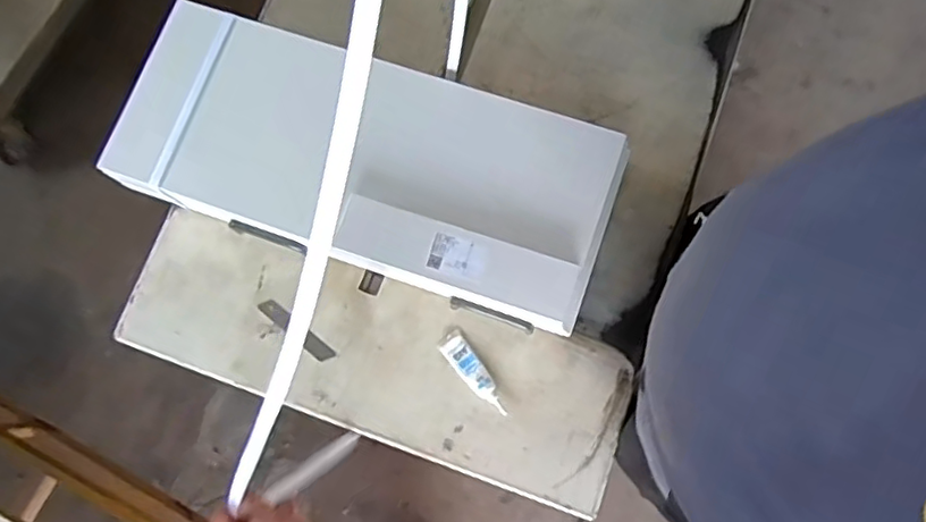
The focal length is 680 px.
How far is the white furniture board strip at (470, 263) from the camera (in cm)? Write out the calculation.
Endpoints: (340, 223), (571, 301)
Real size ≈ 23.8 cm
Size in the image = √((571 - 340)² + (301 - 223)²) = 244 px
Distance from the camera = focal length × real size / size in the image = 680 × 23.8 / 244 = 66.3 cm
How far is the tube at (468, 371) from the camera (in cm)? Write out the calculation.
Endpoints: (446, 332), (505, 416)
Real size ≈ 10.7 cm
Size in the image = √((505 - 446)² + (416 - 332)²) = 103 px
Distance from the camera = focal length × real size / size in the image = 680 × 10.7 / 103 = 70.6 cm
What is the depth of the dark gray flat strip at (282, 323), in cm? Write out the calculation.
Endpoints: (262, 302), (330, 358)
Real size ≈ 9.7 cm
Size in the image = √((330 - 262)² + (358 - 302)²) = 88 px
Distance from the camera = focal length × real size / size in the image = 680 × 9.7 / 88 = 75.0 cm
